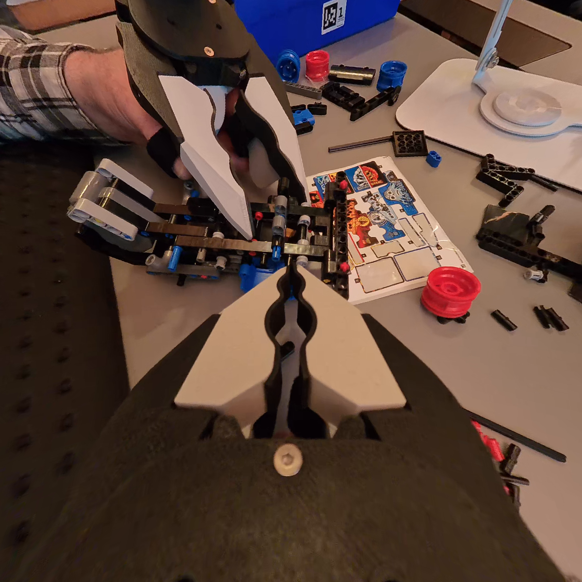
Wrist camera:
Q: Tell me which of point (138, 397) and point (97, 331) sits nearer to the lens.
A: Should be point (138, 397).
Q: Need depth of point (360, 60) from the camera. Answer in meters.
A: Roughly 0.337 m.
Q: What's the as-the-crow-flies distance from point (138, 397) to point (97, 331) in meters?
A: It comes to 0.147 m.
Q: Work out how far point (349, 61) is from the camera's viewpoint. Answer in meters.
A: Approximately 0.338 m.
